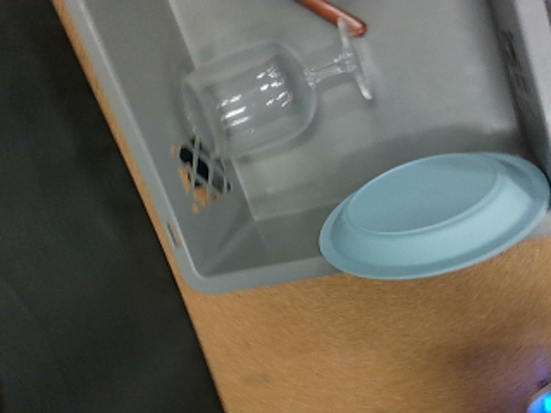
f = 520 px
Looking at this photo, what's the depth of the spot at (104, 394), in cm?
The spot at (104, 394) sits about 50.7 centimetres away.

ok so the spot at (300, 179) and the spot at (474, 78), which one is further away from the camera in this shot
The spot at (300, 179) is the farther one.

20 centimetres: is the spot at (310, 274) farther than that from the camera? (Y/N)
Y

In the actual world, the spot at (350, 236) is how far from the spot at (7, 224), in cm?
The distance is about 30.2 centimetres.

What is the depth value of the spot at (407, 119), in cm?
Looks like 45.1 centimetres.

